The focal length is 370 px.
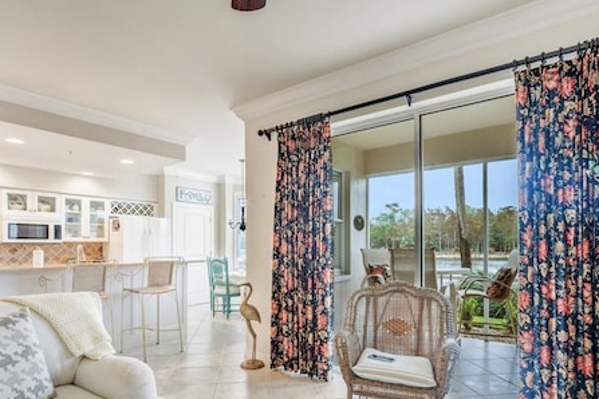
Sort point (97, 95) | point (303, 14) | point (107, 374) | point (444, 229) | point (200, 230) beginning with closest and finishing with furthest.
1. point (107, 374)
2. point (303, 14)
3. point (444, 229)
4. point (97, 95)
5. point (200, 230)

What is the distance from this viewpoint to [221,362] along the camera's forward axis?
377 centimetres

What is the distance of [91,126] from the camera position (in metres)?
4.27

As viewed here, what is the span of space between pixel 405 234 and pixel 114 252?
510 centimetres

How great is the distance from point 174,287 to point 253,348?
148cm

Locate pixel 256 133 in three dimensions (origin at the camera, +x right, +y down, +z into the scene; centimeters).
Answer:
(-49, -72, 413)

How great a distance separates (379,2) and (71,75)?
2.73 metres

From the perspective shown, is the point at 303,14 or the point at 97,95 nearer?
the point at 303,14

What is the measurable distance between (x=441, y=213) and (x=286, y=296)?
161cm

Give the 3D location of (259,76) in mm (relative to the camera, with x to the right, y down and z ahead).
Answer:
(-377, -1102, 3450)

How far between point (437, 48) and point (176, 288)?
3.86m

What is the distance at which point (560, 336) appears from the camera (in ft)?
7.20

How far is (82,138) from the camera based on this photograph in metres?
4.18

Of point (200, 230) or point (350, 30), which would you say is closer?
point (350, 30)

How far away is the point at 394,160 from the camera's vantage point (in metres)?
3.42

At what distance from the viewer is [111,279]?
4.19 meters

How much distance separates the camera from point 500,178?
114 inches

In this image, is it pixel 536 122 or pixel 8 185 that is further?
pixel 8 185

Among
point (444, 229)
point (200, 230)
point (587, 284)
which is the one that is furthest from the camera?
point (200, 230)

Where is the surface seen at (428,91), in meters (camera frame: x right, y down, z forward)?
(0.99, -0.82, 2.98)

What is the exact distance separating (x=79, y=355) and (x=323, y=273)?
6.60ft

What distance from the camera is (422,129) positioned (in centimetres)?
321

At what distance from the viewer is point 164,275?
4162 mm
